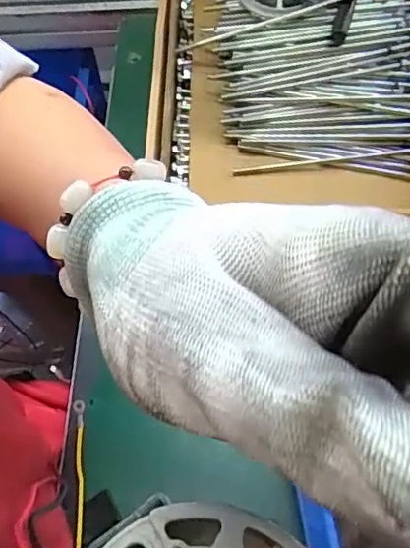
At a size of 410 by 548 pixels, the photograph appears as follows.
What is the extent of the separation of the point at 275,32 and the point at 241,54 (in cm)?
3.8

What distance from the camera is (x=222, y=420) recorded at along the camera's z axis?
0.342 feet

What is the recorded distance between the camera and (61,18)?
682mm

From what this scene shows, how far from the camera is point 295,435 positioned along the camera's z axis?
0.10 metres

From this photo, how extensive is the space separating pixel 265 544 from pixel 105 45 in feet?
2.18

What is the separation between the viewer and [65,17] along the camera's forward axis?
677 mm

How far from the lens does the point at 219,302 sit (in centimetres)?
11.2

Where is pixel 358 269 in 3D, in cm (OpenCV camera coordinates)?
(2.8, -0.1, 10.5)

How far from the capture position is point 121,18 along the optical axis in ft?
2.18

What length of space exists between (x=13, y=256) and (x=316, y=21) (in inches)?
18.77

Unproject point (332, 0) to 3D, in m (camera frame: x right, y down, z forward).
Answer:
(0.121, -0.259, 0.506)

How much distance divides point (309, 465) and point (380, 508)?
0.042 feet

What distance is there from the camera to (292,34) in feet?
1.68

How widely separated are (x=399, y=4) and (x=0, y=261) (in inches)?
22.25

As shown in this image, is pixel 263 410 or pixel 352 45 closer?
pixel 263 410

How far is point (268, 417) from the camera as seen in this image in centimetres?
9.6

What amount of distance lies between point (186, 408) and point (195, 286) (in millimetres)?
24

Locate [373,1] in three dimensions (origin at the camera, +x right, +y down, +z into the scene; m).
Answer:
(0.165, -0.269, 0.529)

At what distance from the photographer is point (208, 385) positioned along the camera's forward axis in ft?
0.34
